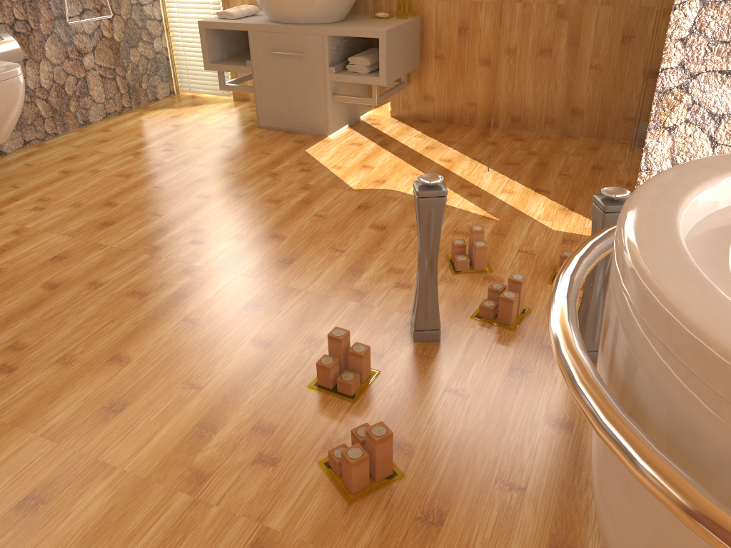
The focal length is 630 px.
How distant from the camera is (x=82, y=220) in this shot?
8.45 feet

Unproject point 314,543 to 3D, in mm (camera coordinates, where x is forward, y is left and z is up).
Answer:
(1228, 99, -523)

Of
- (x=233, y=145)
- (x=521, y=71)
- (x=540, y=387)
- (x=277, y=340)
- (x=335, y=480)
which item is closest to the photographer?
(x=335, y=480)

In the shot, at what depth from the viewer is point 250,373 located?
5.54 ft

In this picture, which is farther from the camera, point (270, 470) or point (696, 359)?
point (270, 470)

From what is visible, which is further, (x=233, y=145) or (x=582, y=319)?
(x=233, y=145)

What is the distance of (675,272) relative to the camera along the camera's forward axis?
28.8 inches

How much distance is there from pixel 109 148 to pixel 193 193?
2.92ft

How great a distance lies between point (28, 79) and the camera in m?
3.35

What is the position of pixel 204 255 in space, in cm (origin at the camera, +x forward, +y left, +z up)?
(229, 58, 7)

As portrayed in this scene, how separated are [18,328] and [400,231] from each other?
133cm

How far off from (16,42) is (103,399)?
234 cm

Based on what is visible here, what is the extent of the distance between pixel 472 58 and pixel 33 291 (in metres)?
2.51

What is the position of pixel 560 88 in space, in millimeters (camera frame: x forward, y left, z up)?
(2873, -883, 841)

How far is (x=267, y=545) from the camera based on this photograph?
4.02 feet

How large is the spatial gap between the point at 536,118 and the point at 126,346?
2.04 m

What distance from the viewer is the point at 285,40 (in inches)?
132

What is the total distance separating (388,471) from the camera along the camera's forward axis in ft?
4.46

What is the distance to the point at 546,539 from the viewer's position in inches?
48.2

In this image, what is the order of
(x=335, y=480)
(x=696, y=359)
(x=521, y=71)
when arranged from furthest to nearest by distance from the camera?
(x=521, y=71)
(x=335, y=480)
(x=696, y=359)

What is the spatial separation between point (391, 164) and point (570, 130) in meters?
0.86

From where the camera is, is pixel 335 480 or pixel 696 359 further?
pixel 335 480

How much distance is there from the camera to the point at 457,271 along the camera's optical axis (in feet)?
7.04
